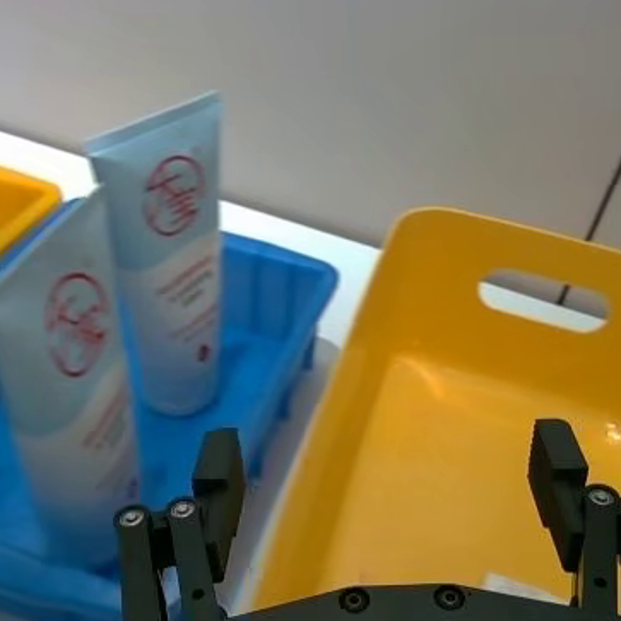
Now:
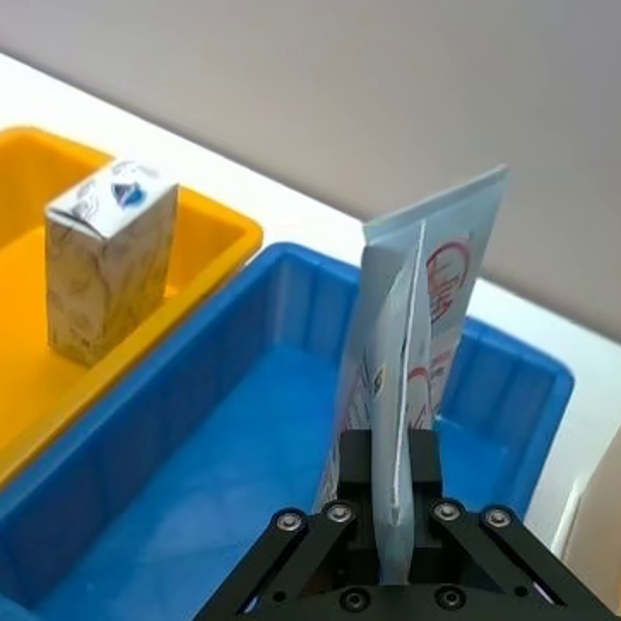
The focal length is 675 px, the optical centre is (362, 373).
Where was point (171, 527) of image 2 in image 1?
[6, 449]
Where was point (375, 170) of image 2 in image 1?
hidden
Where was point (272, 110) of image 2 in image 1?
[72, 89]
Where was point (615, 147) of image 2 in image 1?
[360, 83]
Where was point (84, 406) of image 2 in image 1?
out of view
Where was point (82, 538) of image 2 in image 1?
out of view
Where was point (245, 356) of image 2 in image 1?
hidden
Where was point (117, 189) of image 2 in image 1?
out of view
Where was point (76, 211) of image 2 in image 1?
out of view
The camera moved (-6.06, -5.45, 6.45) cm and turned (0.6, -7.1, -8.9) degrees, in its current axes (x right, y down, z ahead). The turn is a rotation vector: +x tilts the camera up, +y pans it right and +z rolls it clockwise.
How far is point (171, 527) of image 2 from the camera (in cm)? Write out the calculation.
Match in image 1: (6, 449)
Lens distortion: small
Corrected for the turn = (6, 449) rotated by (-0.6, 7.1, 8.9) degrees = (99, 405)
Disparity in y = 405 - 527 = -122 px
Pixels from centre = 405 - 373 = 32 px
Depth = (focal length · move down - pixels from centre · move ahead) / disparity = (675 · (-5.45) - 32 · 6.45) / (-122) = (-3678.75 - 206.4) / (-122) = -3885.15 / (-122) = 31.8 cm
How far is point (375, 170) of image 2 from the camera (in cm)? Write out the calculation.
Match in image 1: hidden, so can't triangulate
Estimated depth ≈ 48.2 cm
